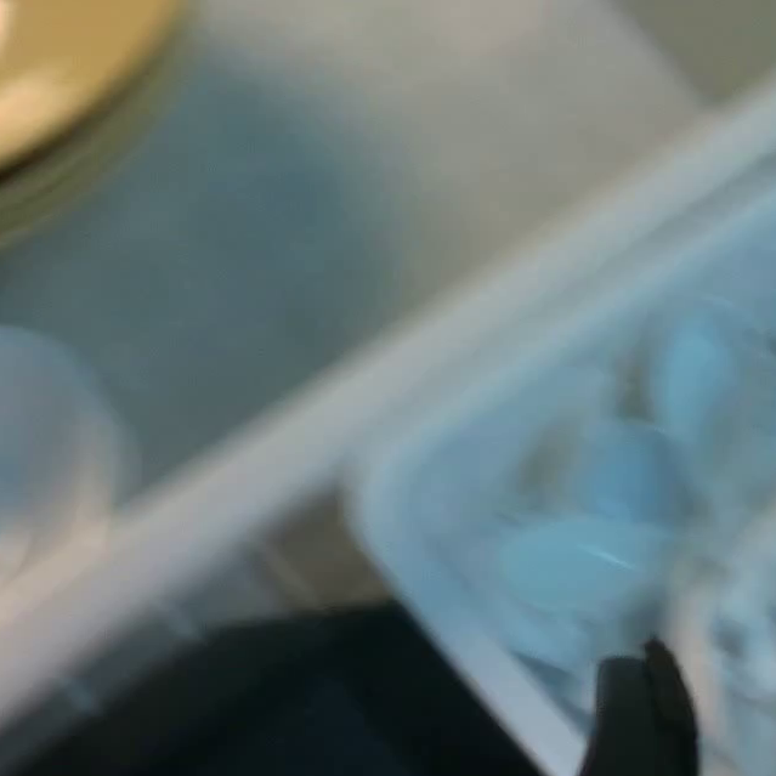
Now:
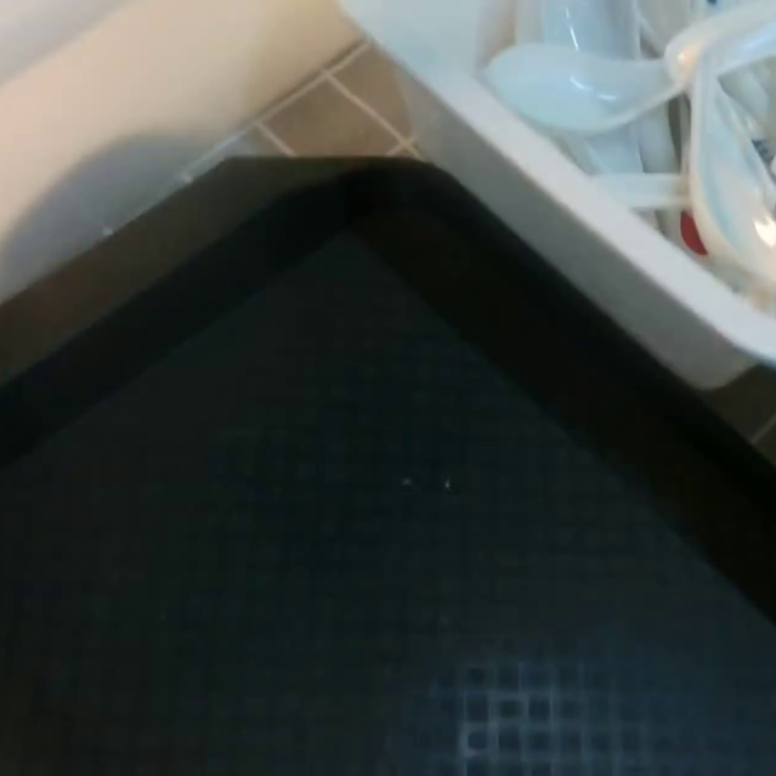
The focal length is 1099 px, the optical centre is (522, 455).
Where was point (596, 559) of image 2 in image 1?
out of view
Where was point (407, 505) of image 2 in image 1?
out of view
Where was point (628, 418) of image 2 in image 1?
out of view
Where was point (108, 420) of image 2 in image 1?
out of view
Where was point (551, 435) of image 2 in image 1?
out of view
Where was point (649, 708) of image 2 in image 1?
out of view
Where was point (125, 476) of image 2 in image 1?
out of view
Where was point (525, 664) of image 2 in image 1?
out of view
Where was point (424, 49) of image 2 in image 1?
[441, 595]
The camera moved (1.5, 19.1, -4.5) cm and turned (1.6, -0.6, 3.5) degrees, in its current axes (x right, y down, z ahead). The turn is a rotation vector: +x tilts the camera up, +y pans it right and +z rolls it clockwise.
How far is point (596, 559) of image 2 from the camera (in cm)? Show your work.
Match in image 1: out of view, so can't triangulate
Depth by eye ≈ 42.7 cm
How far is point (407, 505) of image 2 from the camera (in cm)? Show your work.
Match in image 1: out of view, so can't triangulate
Depth by eye ≈ 42.5 cm
